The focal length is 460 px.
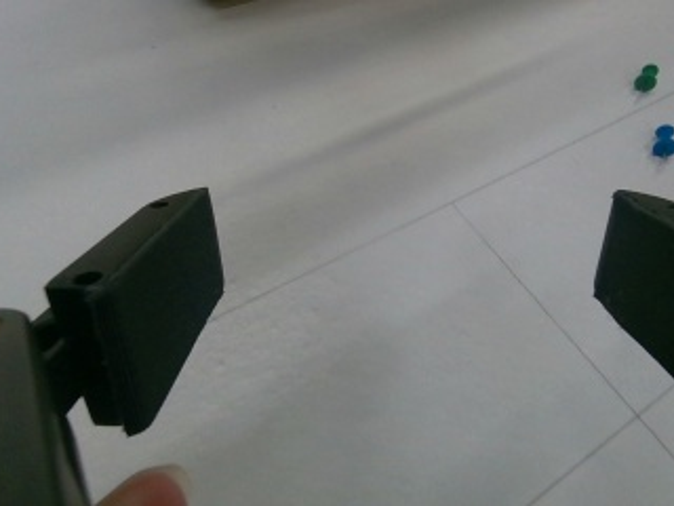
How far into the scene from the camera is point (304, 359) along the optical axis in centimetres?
13.9

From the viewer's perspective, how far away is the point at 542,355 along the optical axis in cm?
13.7

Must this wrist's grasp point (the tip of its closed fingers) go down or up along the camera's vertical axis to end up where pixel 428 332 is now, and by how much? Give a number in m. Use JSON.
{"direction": "down", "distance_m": 0.030}

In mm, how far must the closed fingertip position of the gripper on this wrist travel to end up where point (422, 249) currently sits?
54

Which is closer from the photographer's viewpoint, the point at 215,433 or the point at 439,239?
the point at 215,433

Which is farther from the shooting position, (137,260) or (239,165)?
(239,165)

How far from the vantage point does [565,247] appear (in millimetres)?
158

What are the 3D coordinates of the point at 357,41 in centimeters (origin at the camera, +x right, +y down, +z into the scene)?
(1.0, -10.5, 22.6)

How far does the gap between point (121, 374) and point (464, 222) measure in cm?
12.6

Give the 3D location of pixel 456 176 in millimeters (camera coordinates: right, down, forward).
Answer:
(47, -30, 176)

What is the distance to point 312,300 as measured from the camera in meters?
0.150

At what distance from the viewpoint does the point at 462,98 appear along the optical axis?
0.201m

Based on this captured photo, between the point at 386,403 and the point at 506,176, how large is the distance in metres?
0.101

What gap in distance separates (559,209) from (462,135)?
0.165 feet

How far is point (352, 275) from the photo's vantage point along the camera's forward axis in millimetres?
154

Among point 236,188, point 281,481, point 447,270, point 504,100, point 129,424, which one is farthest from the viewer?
point 504,100

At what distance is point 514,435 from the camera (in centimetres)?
12.5

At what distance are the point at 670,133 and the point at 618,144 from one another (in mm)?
23

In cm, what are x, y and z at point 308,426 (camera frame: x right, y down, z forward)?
(-0.8, 4.8, 12.8)

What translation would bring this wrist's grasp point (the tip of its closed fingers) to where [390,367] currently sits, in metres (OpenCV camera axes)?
(0.002, 0.039, 0.030)

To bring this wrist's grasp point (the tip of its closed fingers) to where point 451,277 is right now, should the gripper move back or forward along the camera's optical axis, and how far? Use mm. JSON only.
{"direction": "forward", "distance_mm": 46}

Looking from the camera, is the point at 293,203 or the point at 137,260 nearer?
the point at 137,260

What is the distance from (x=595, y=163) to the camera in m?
0.179

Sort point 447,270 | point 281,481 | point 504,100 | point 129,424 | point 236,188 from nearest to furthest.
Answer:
point 129,424, point 281,481, point 447,270, point 236,188, point 504,100

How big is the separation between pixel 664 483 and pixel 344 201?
13.1 centimetres

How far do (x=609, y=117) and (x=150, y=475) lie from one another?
21.9 centimetres

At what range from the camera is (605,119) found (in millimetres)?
193
